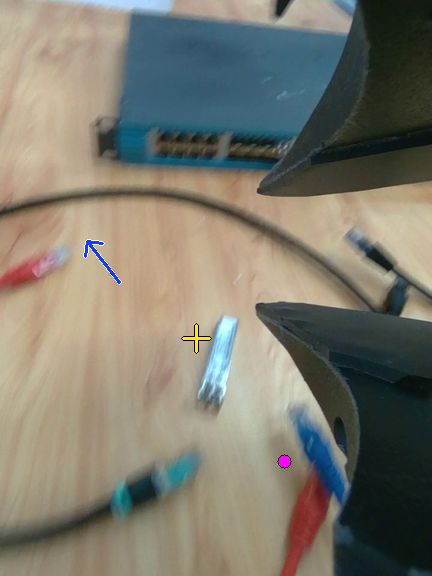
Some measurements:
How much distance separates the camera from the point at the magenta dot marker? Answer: 221 mm
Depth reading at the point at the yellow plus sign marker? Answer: 258 mm
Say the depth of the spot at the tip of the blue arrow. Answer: 295 mm
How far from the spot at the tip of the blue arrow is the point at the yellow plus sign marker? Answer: 115 mm
